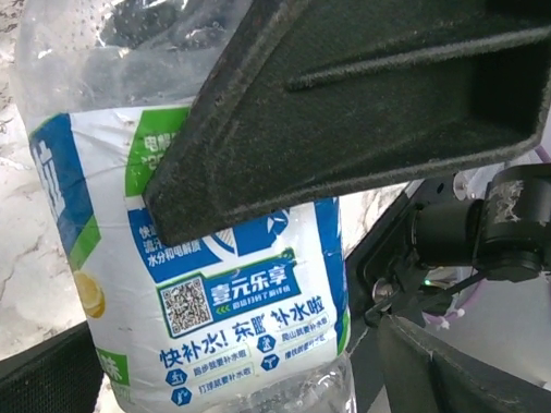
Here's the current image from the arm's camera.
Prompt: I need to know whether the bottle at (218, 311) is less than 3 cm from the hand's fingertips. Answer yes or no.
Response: no

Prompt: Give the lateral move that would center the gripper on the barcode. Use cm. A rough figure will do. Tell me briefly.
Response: My estimate is 1 cm left.

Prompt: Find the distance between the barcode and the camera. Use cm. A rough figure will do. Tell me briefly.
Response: I'd estimate 10 cm.

